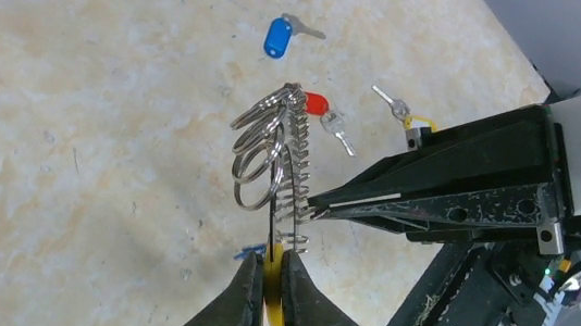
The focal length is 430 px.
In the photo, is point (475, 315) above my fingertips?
No.
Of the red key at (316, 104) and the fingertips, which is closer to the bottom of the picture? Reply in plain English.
The fingertips are closer to the bottom edge than the red key at (316, 104).
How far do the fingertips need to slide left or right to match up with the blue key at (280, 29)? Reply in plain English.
0.4 cm to the right.
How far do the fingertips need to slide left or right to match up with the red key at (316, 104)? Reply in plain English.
4.0 cm to the right.
